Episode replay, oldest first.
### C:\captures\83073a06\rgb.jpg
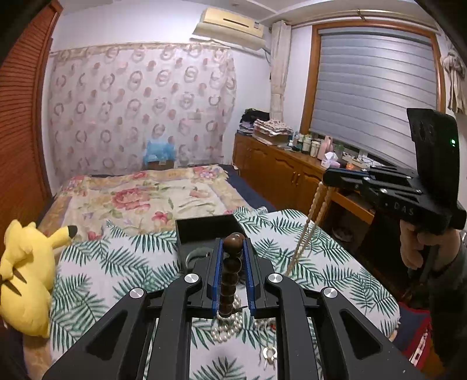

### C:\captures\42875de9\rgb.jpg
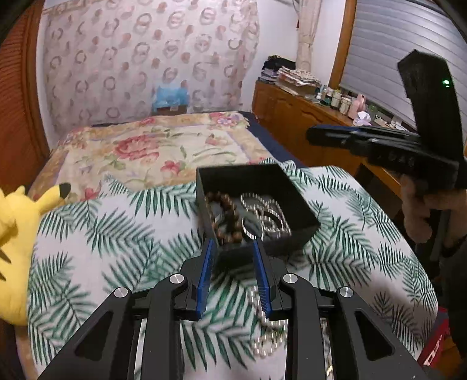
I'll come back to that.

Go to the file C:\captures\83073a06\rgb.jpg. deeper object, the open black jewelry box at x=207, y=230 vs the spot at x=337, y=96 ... The spot at x=337, y=96
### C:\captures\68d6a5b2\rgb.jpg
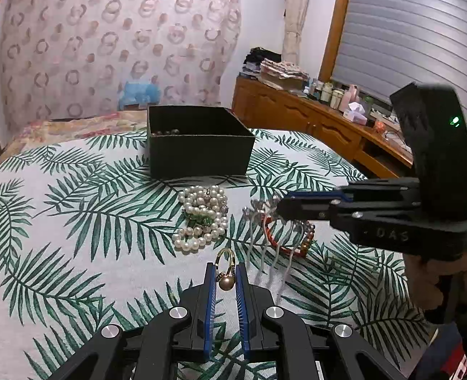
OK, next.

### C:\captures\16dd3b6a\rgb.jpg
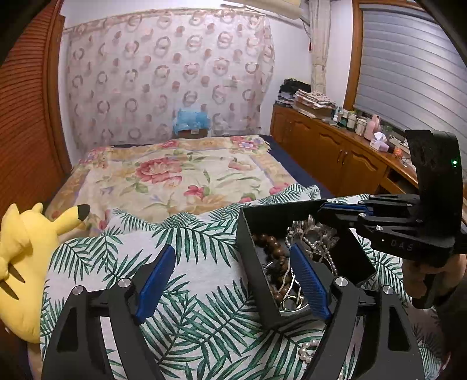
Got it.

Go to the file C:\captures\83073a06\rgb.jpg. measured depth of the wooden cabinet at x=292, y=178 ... 158 centimetres
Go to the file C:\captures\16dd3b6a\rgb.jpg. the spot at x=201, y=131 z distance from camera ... 173 centimetres
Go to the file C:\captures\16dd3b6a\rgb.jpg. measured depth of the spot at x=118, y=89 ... 128 centimetres
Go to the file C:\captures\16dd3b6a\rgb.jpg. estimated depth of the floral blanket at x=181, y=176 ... 89 centimetres
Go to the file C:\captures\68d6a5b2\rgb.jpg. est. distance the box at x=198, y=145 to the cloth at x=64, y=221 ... 17 centimetres
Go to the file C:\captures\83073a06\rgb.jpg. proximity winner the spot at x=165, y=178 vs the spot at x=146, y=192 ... The spot at x=146, y=192
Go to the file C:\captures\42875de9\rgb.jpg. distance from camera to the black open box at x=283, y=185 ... 28 centimetres
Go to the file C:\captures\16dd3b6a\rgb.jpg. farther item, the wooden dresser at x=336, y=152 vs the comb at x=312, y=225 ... The wooden dresser
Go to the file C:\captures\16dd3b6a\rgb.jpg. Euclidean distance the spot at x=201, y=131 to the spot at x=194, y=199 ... 122 centimetres
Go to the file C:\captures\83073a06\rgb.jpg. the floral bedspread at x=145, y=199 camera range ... 104 centimetres
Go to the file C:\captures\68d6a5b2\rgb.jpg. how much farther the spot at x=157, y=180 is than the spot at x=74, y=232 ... 9 centimetres
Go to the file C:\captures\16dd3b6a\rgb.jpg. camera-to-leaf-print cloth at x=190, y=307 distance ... 16 centimetres
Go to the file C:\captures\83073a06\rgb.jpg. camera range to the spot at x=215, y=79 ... 182 centimetres
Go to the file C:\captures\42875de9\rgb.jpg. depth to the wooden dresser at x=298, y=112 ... 152 centimetres
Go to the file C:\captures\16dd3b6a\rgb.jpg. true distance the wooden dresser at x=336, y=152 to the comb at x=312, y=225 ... 137 centimetres
